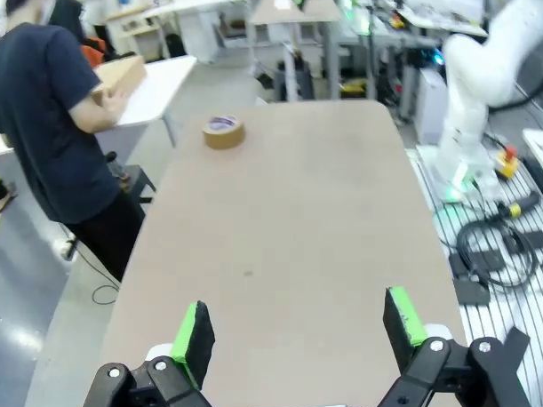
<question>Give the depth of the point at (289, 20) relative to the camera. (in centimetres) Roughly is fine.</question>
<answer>Close to 188 centimetres.</answer>
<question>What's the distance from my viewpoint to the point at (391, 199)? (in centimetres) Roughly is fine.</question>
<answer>I'd estimate 63 centimetres.</answer>
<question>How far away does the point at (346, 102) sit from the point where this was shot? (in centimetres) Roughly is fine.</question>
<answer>Maybe 92 centimetres.</answer>
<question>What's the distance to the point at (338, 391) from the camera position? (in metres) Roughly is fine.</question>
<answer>0.39 metres from the camera.</answer>
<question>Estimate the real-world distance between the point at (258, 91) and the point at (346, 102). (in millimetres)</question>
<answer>~2365 millimetres</answer>
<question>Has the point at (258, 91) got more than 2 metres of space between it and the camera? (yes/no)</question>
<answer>Yes</answer>
